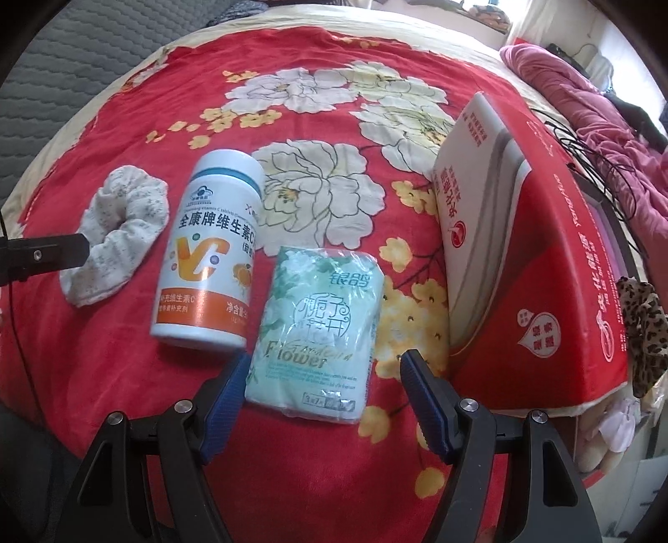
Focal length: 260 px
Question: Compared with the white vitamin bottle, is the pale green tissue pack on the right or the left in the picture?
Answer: Right

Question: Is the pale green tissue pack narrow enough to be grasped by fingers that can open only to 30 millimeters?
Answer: No

